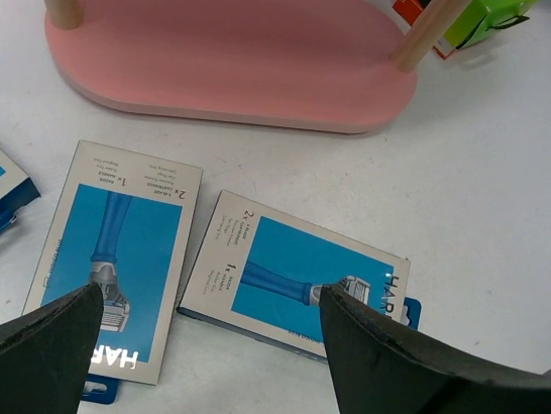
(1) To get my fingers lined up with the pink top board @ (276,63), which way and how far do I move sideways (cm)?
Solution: 5.2 right
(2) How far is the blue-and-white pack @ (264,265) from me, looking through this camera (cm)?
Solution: 34.2
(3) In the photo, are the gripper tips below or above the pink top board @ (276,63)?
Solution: below
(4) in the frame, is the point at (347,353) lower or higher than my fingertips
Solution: lower
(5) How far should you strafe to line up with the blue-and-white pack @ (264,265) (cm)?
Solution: 3.7 right
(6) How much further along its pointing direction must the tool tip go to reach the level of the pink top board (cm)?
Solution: 32.8
